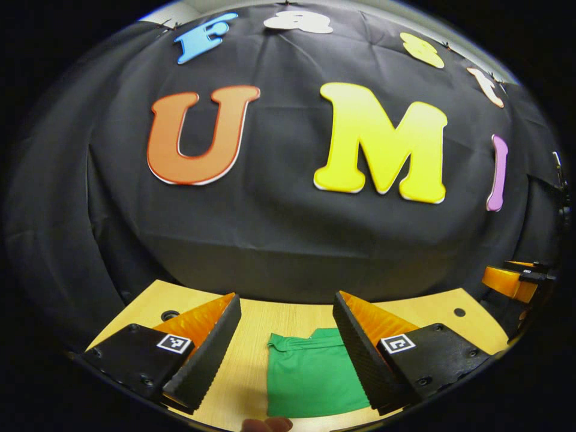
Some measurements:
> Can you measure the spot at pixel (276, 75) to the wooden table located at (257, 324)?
26.1 in
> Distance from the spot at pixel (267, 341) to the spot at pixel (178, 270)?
12.4 in
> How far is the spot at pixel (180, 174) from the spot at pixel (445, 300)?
34.5 in
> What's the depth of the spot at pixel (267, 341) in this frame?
12.6 in
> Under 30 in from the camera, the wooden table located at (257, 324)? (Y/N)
Y
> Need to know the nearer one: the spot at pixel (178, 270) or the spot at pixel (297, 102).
the spot at pixel (297, 102)
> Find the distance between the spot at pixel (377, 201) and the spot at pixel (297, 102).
12.0 in
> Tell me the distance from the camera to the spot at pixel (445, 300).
16.0 in
